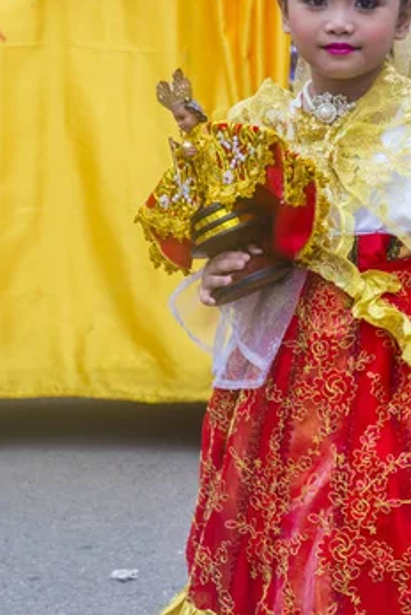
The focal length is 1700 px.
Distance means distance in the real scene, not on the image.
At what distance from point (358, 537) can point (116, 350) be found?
2.57 m

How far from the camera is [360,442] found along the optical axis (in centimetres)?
264

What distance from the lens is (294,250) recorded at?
8.54 feet

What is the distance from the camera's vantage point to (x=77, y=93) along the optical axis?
16.5 feet

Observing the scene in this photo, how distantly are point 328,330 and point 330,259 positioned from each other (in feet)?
0.37

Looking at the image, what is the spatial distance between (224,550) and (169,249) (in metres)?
0.50

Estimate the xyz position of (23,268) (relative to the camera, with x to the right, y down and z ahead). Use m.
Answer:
(-0.54, -0.12, 5.11)

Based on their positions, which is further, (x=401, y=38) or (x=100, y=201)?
(x=100, y=201)

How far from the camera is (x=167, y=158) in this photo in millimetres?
4972

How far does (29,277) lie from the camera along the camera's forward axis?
5106mm

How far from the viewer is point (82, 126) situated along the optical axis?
5.04m

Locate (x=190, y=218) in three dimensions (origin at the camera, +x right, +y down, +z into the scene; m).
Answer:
(-0.02, -0.13, 2.58)

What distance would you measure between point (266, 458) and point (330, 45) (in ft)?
2.17

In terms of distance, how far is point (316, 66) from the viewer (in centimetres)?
271

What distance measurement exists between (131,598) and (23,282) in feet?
4.90

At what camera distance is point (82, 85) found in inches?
197

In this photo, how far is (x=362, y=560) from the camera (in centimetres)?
259

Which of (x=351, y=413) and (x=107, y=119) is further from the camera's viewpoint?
(x=107, y=119)

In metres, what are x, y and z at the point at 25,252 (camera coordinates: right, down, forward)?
(-0.54, -0.16, 5.10)

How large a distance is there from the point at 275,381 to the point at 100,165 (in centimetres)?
238
